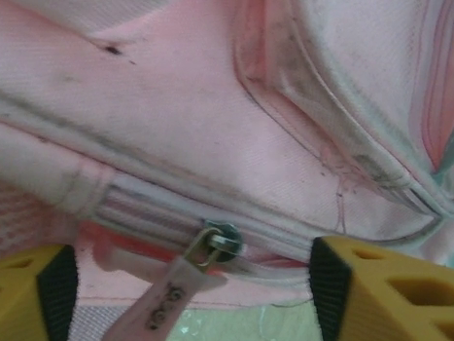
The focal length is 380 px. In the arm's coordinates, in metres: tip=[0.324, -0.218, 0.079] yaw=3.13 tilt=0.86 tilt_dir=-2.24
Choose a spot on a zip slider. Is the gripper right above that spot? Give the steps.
Zip slider: at (141, 330)
Where the gripper would land: (188, 255)
Offset right in the picture ≈ -0.011 m
Offset up in the picture ≈ -0.016 m
Picture right, in the arm's axes = (cos(yaw), sin(yaw)) = (cos(3.13), sin(3.13)) = (-1.000, 0.012)
Picture up, in the arm's axes = (-sin(yaw), cos(yaw)) = (-0.012, -1.000)
Move = offset right * picture right + offset up * picture up = -0.011 * (-1.000, 0.012) + (-0.016) * (-0.012, -1.000) = (0.011, 0.016) m
New position = tip + move = (0.324, -0.218) + (0.011, 0.016) = (0.335, -0.202) m
Length of the move = sqrt(0.011^2 + 0.016^2) = 0.019 m
Lined up (within 0.02 m)? 0.019 < 0.02, so yes
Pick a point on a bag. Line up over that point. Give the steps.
Bag: at (123, 70)
Where the gripper would land: (188, 255)
Offset right in the picture ≈ -0.023 m
Offset up in the picture ≈ 0.042 m
Picture right, in the arm's axes = (cos(yaw), sin(yaw)) = (cos(3.13), sin(3.13)) = (-1.000, 0.012)
Picture up, in the arm's axes = (-sin(yaw), cos(yaw)) = (-0.012, -1.000)
Move = offset right * picture right + offset up * picture up = -0.023 * (-1.000, 0.012) + 0.042 * (-0.012, -1.000) = (0.022, -0.042) m
New position = tip + move = (0.324, -0.218) + (0.022, -0.042) = (0.346, -0.260) m
Length of the move = sqrt(0.022^2 + (-0.042)^2) = 0.047 m
Already lined up (within 0.02 m)? 0.047 >= 0.02, so no
